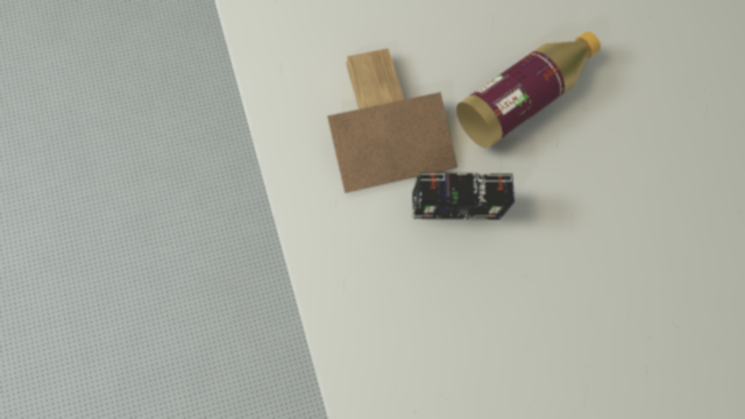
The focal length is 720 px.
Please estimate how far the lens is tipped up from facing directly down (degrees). 18°
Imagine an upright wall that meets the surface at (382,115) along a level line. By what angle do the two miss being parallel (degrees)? 72°
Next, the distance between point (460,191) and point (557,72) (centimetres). 19.4 cm
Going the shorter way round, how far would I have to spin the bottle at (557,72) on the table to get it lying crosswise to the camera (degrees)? 38°
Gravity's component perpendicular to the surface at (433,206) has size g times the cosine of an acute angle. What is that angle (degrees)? 89°
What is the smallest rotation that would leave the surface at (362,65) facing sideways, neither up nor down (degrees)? 90°
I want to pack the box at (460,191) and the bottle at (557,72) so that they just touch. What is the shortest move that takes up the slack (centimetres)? 4.7 cm
